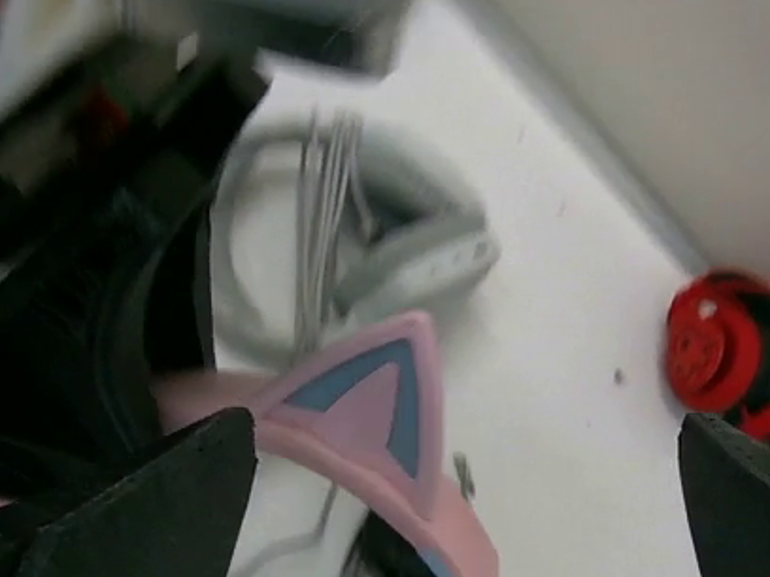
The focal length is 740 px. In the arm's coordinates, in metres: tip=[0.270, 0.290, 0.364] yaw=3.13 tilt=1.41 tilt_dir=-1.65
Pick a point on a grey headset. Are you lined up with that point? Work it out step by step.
Grey headset: pixel (431, 251)
Where the gripper would land if lowered vertically: (396, 497)
Offset right in the image ≈ 0.058 m
Offset up in the image ≈ 0.220 m
Image right, in the arm's axes = (cos(yaw), sin(yaw)) = (cos(3.13), sin(3.13)) = (-1.000, 0.012)
Image up, in the arm's axes = (-sin(yaw), cos(yaw)) = (-0.012, -1.000)
Move = offset right × image right + offset up × image up = 0.058 × (-1.000, 0.012) + 0.220 × (-0.012, -1.000) = (-0.061, -0.219) m
Goal = tip + move = (0.270, 0.290) + (-0.061, -0.219) = (0.209, 0.071) m
Length of the move = √((-0.061)² + (-0.219)²) = 0.227 m
Lined up (within 0.02 m)? 0.227 ≥ 0.02, so no
